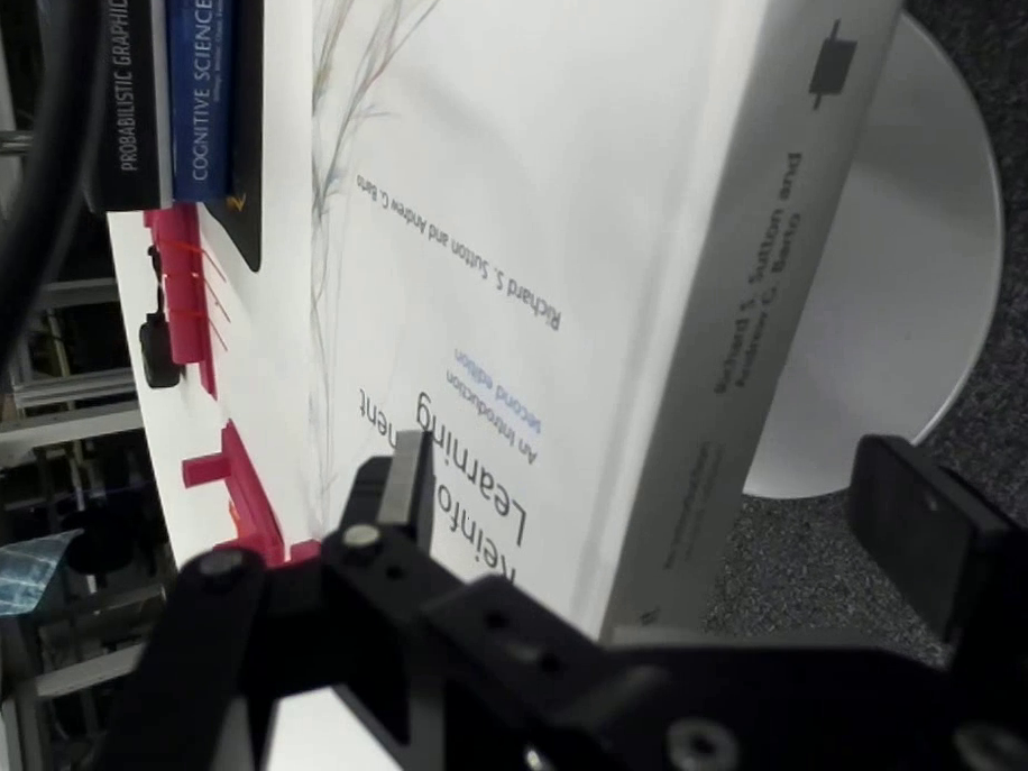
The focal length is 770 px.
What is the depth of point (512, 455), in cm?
19.2
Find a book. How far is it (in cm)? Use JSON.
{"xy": [209, 183], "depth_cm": 50.5}
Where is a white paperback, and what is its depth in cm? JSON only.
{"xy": [587, 121], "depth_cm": 14.9}
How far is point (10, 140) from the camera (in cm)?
267.4
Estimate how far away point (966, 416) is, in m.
0.868
